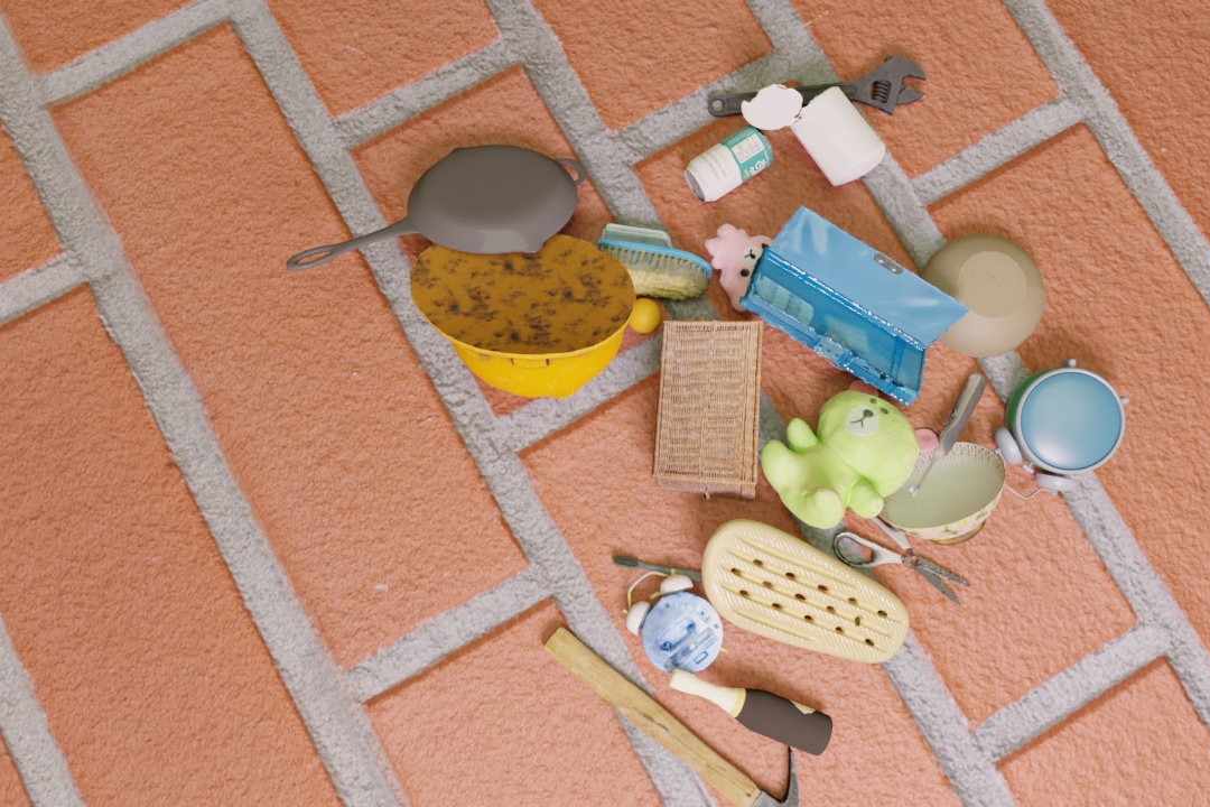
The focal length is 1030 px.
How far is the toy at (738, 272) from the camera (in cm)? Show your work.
Endpoints: (764, 235), (735, 309)
Actual size ≈ 9.3 cm
Apparent size = √((764 − 735)² + (309 − 235)²) = 79 px
Depth = focal length × actual size ÷ apparent size = 1030 × 9.3 ÷ 79 = 121.3 cm
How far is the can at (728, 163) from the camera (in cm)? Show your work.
Endpoints: (690, 188), (766, 139)
Actual size ≈ 11.0 cm
Apparent size = √((766 − 690)² + (188 − 139)²) = 90 px
Depth = focal length × actual size ÷ apparent size = 1030 × 11.0 ÷ 90 = 125.9 cm
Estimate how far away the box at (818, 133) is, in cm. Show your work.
Endpoints: (765, 86), (874, 167)
Actual size ≈ 16.0 cm
Apparent size = √((874 − 765)² + (167 − 86)²) = 136 px
Depth = focal length × actual size ÷ apparent size = 1030 × 16.0 ÷ 136 = 121.2 cm
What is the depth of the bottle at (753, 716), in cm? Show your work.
Endpoints: (670, 678), (830, 739)
Actual size ≈ 18.4 cm
Apparent size = √((830 − 670)² + (739 − 678)²) = 171 px
Depth = focal length × actual size ÷ apparent size = 1030 × 18.4 ÷ 171 = 110.8 cm
